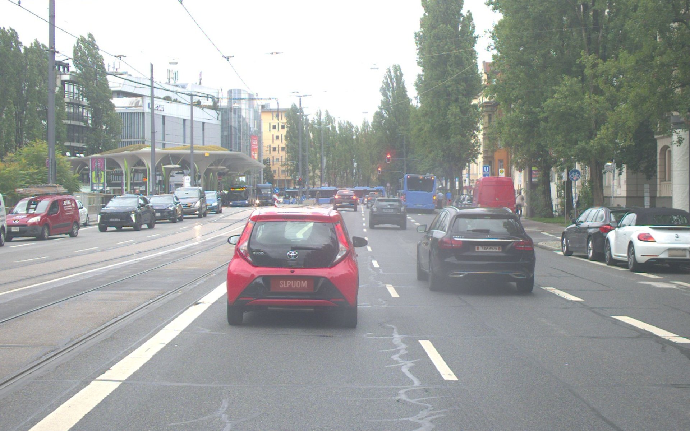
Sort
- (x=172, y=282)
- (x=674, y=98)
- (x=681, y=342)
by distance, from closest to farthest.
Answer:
(x=681, y=342)
(x=172, y=282)
(x=674, y=98)

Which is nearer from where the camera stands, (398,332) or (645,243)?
(398,332)

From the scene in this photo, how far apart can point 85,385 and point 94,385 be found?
0.26ft

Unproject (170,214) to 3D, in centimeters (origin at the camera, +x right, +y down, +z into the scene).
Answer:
(-940, 18, 6729)

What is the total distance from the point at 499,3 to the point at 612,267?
137ft

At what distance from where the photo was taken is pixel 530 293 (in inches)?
828

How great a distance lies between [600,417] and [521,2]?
54663mm

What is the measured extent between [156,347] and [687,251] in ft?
58.2

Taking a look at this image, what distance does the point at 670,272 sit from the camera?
2756cm

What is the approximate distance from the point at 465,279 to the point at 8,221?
1033 inches

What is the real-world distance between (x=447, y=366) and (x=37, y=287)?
11226 mm

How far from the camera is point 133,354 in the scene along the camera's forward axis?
12.0 m

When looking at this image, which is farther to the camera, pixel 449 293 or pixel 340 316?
pixel 449 293

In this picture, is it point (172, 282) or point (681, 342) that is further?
point (172, 282)

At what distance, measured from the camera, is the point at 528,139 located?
62.9 metres

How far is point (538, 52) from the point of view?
204 ft

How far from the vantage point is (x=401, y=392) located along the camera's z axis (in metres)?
9.99

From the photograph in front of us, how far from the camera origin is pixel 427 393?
391 inches

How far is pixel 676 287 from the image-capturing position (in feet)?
76.5

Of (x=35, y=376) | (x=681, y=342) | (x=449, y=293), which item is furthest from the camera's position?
(x=449, y=293)

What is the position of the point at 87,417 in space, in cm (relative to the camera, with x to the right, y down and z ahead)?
(-179, 144, 865)

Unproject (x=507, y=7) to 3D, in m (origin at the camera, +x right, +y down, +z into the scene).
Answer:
(9.37, -11.49, 69.85)

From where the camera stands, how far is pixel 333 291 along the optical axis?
14318 millimetres
